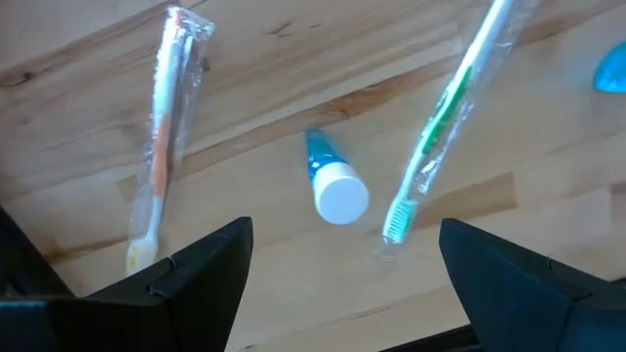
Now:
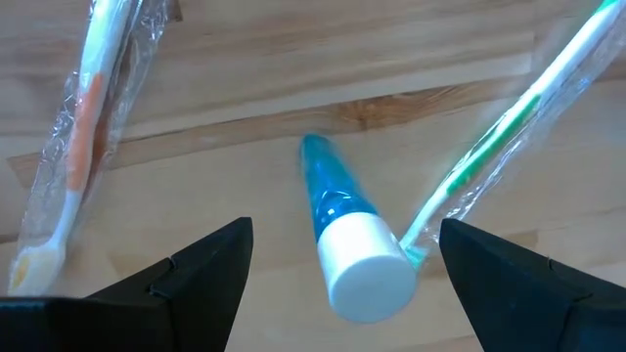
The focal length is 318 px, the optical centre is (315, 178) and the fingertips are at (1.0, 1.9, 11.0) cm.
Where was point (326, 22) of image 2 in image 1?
[304, 49]
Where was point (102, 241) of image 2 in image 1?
[180, 230]
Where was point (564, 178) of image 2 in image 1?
[516, 126]
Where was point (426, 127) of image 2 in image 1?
[393, 107]
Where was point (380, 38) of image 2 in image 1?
[344, 51]
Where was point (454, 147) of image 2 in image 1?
[417, 117]
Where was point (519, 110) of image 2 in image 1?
[459, 81]
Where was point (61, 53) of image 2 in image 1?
[140, 107]
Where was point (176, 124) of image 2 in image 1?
[218, 139]
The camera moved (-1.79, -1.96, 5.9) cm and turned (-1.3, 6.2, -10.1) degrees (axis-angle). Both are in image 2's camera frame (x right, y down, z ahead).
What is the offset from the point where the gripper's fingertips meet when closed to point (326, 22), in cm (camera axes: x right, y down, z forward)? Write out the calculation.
Match in image 1: (304, 49)
Lens distortion: small
With the camera's turn undone = (304, 49) rotated by (1.3, -6.2, 10.1) degrees = (293, 37)
Disparity in x = 293 - 326 = -33 px
Pixels from centre = 293 - 315 = -22 px
Depth = (focal length * move right - pixels from centre * move ahead) / disparity = (318 * (-1.79) - (-22) * 5.9) / (-33) = (-569.22 - (-129.8)) / (-33) = -439.42 / (-33) = 13.3 cm
Right of the camera = (x - centre x) * depth / focal length = (326 - 315) * 13.3 / 318 = 0.5 cm
Down from the camera = (y - centre y) * depth / focal length = (22 - 178) * 13.3 / 318 = -6.5 cm
From the fingertips = (right, down, depth) - fingertips = (0.5, -6.5, 13.3) - (1.0, 1.9, 11.0) = (-0.5, -8.4, 2.3) cm
Would closing now pinch that exact spot? no
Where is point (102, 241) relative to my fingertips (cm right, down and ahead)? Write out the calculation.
Match in image 1: (180, 230)
Lens distortion: small
With the camera's turn undone = (180, 230) rotated by (1.3, -6.2, 10.1) degrees = (131, 196)
Disparity in y = 196 - 241 = -45 px
Pixels from centre = 196 - 178 = 18 px
Depth = (focal length * move down - pixels from centre * move ahead) / disparity = (318 * (-1.96) - 18 * 5.9) / (-45) = (-623.28 - 106.2) / (-45) = -729.48 / (-45) = 16.2 cm
Right of the camera = (x - centre x) * depth / focal length = (102 - 315) * 16.2 / 318 = -10.9 cm
Down from the camera = (y - centre y) * depth / focal length = (241 - 178) * 16.2 / 318 = 3.2 cm
From the fingertips = (right, down, depth) - fingertips = (-10.9, 3.2, 16.2) - (1.0, 1.9, 11.0) = (-11.9, 1.3, 5.2) cm
Would closing now pinch that exact spot? no
